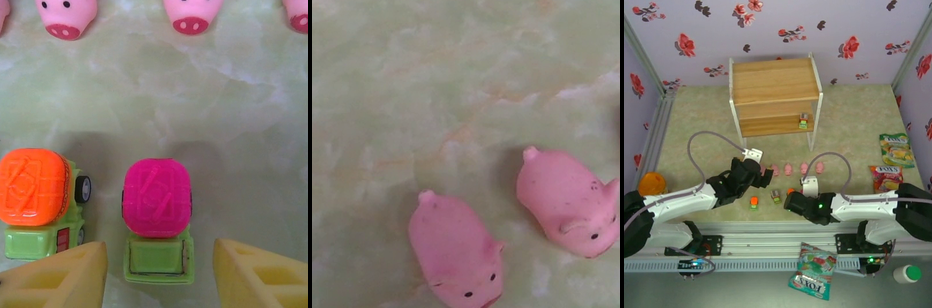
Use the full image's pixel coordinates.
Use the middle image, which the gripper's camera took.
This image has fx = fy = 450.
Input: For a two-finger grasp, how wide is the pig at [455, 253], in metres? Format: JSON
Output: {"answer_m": 0.030}
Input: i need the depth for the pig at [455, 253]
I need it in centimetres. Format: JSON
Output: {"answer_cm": 17.1}
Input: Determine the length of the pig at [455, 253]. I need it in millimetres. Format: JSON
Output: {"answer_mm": 45}
